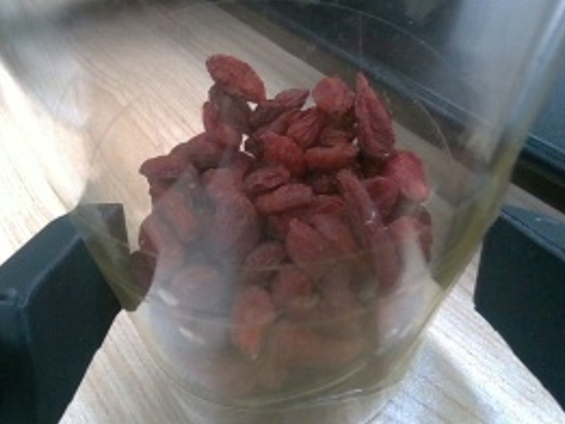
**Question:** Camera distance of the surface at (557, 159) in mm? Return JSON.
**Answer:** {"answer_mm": 136}

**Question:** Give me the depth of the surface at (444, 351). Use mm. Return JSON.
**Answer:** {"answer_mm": 118}

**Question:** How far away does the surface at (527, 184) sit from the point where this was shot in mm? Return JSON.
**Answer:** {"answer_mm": 141}

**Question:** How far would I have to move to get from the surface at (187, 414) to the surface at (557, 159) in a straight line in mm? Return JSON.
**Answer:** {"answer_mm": 120}

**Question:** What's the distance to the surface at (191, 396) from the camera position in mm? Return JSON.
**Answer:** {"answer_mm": 109}

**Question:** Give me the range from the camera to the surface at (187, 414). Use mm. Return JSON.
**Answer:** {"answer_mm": 109}

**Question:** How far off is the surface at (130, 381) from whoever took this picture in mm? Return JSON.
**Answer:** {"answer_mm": 114}

